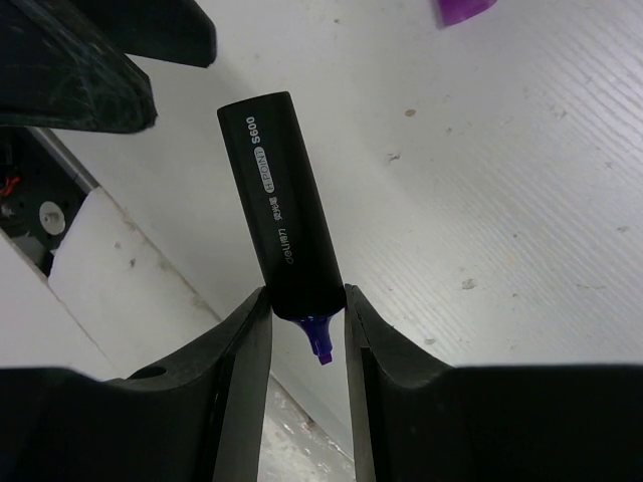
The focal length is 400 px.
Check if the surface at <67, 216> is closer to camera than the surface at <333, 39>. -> no
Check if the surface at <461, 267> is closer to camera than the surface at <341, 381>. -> yes
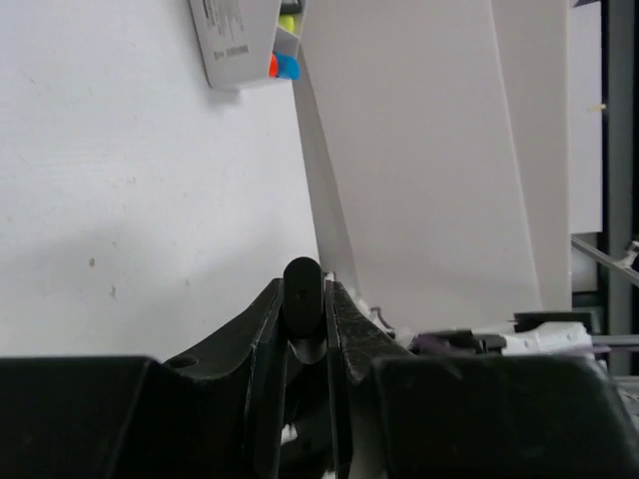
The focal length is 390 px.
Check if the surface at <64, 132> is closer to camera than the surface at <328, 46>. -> yes
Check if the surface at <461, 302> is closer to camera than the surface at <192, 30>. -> no
